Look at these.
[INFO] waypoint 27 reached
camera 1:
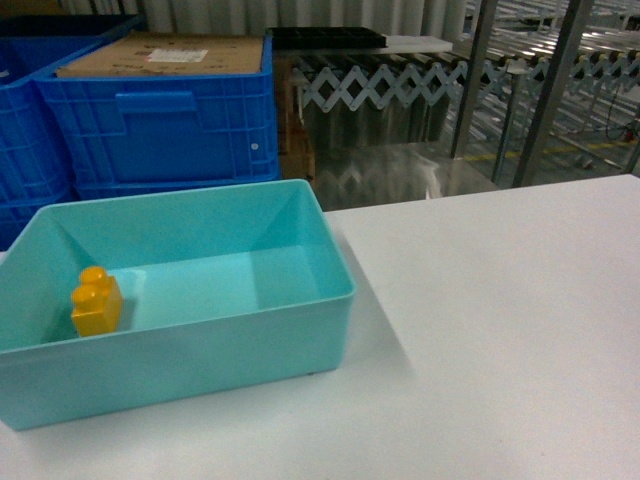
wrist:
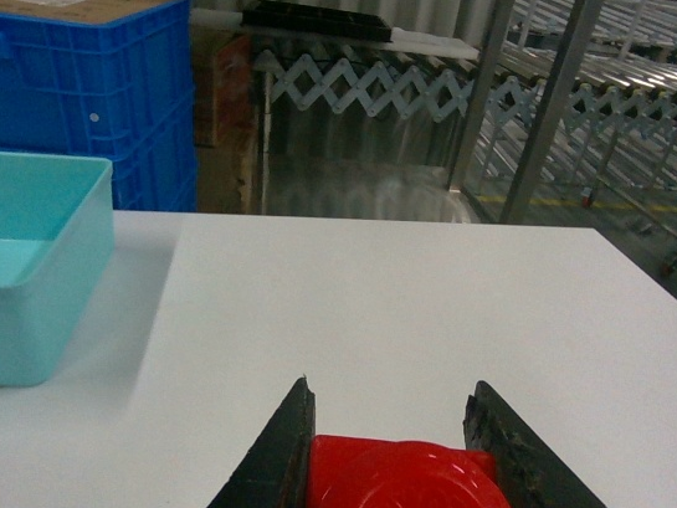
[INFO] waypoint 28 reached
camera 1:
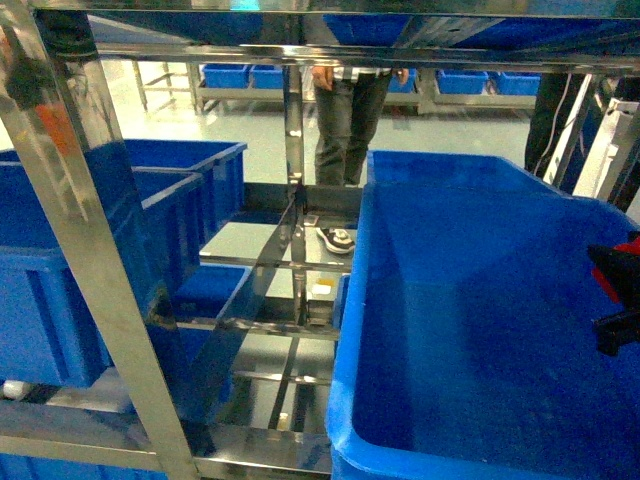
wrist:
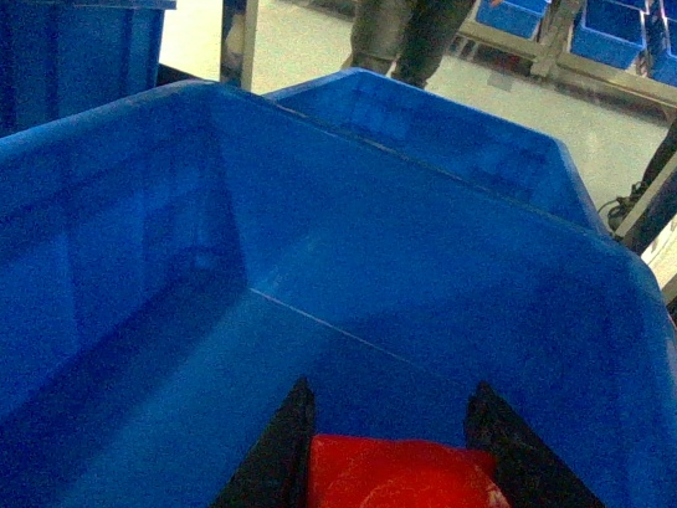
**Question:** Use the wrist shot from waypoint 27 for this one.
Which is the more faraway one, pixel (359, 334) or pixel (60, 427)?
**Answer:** Pixel (359, 334).

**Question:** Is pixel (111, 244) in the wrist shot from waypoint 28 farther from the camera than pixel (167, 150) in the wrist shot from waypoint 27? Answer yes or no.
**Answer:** No.

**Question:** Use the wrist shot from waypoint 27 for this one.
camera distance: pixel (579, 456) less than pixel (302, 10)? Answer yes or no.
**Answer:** Yes.

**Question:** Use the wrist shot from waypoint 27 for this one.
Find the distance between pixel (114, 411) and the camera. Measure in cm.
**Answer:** 37.4cm.

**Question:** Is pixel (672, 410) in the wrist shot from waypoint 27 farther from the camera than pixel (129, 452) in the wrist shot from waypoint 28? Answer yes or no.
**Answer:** Yes.

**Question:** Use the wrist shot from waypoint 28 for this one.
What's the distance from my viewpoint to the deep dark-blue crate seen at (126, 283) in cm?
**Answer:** 35.4cm.

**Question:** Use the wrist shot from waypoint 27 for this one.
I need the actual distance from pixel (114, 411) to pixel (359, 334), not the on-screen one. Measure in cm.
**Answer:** 22.9cm.

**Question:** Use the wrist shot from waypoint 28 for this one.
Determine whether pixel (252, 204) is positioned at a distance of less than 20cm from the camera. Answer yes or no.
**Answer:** No.

